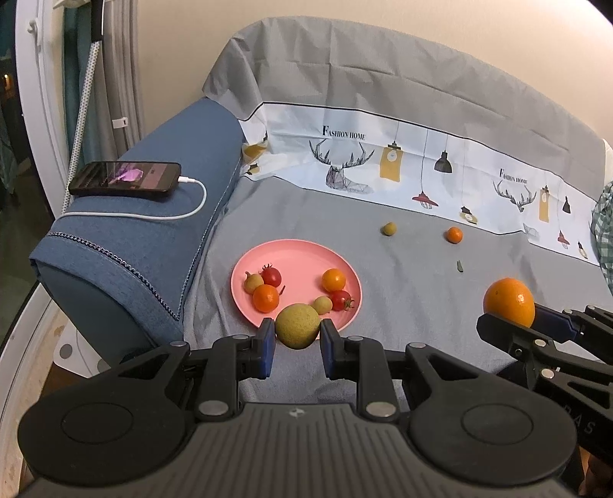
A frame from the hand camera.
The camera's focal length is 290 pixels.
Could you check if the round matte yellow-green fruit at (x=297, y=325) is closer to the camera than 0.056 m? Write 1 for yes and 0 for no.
0
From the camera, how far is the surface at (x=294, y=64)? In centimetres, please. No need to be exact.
64
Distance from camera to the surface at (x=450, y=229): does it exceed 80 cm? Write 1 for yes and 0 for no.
0
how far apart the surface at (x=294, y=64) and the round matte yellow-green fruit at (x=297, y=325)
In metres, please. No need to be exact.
0.74
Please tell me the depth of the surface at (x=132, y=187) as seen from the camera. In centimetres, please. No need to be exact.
31
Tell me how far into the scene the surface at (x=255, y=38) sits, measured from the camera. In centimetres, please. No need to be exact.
59
